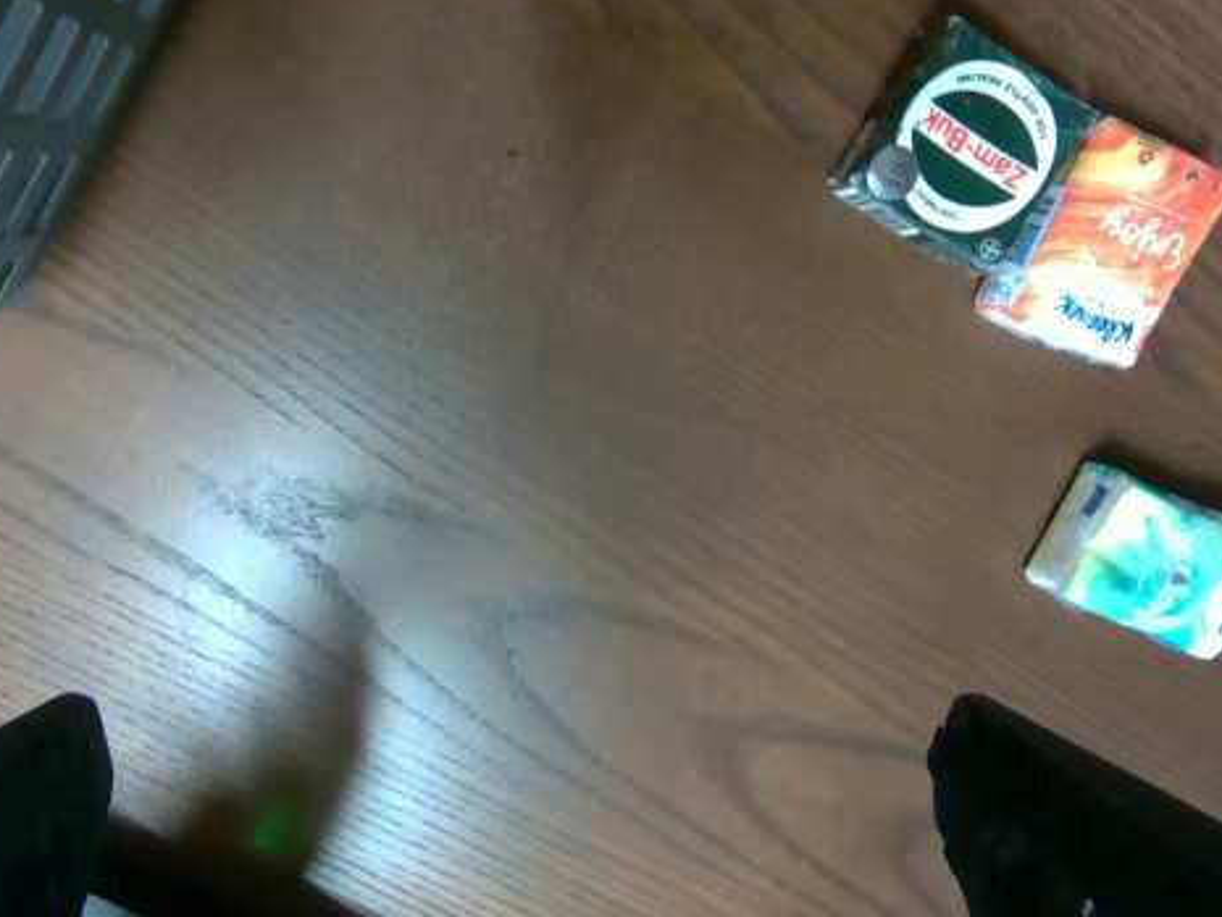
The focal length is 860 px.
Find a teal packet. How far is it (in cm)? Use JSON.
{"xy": [1147, 560], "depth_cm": 31.8}
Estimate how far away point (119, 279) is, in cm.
31.2
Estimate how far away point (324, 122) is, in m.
0.30
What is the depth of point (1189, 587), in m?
0.32
